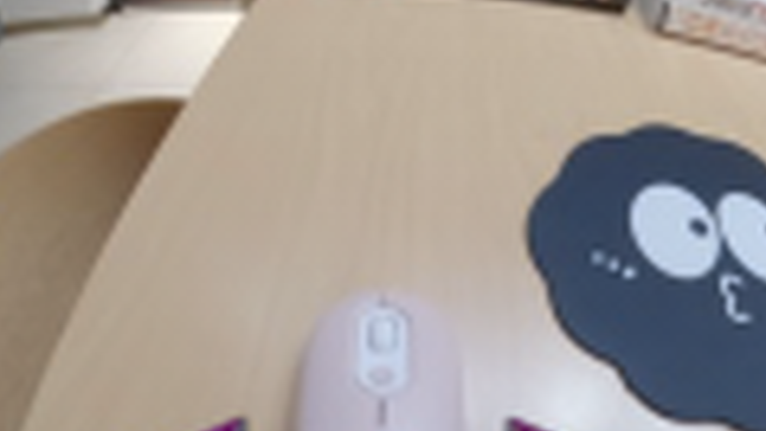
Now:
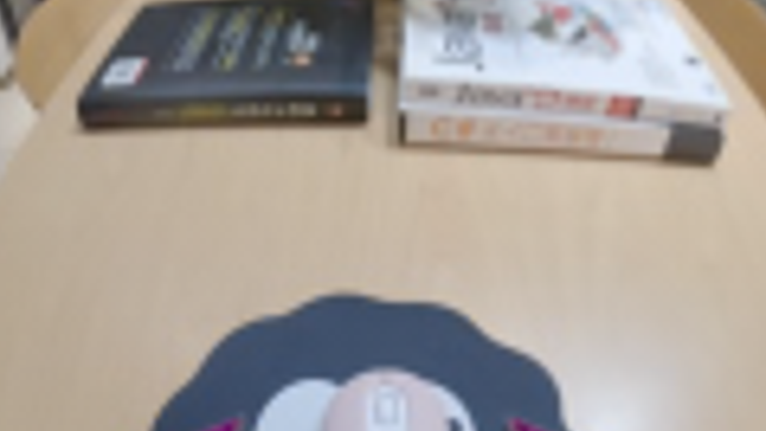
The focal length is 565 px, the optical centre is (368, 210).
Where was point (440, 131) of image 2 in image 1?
[691, 26]
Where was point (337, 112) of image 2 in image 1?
out of view
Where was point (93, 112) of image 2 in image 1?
out of view
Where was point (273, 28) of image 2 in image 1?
out of view
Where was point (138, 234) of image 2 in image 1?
[447, 65]
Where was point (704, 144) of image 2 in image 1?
out of view
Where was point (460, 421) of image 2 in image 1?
out of view
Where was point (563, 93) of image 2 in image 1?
out of view
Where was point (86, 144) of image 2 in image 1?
out of view
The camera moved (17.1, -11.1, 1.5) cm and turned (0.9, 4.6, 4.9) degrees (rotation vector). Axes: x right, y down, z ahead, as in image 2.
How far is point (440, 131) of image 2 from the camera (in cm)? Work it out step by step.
In image 1: (691, 26)
Lens distortion: too large to triangulate
Depth ≈ 40.6 cm
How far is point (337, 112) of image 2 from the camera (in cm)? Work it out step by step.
In image 1: out of view, so can't triangulate
Depth ≈ 42.2 cm
